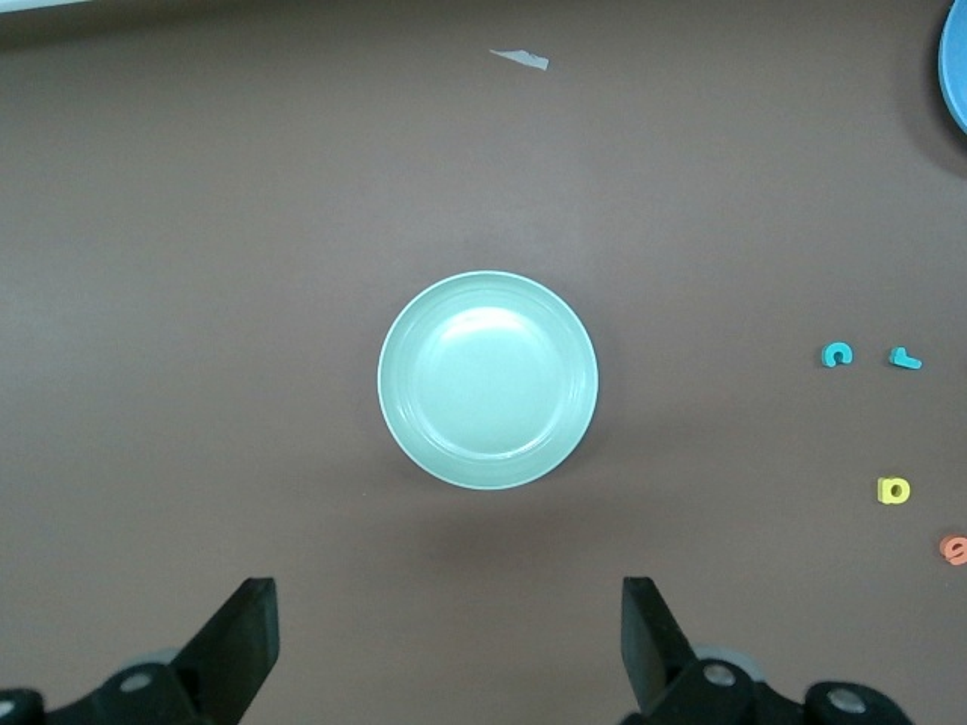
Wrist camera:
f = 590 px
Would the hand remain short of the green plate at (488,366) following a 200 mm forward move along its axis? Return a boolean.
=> true
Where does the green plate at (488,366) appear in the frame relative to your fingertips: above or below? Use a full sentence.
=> In the frame, the green plate at (488,366) is above the fingertips.
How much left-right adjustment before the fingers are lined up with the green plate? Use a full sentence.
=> The left/right displacement of the green plate relative to the tool tip is 10 mm to the right.
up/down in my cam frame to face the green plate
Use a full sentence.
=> In the wrist camera frame, the gripper points at the green plate by going up.
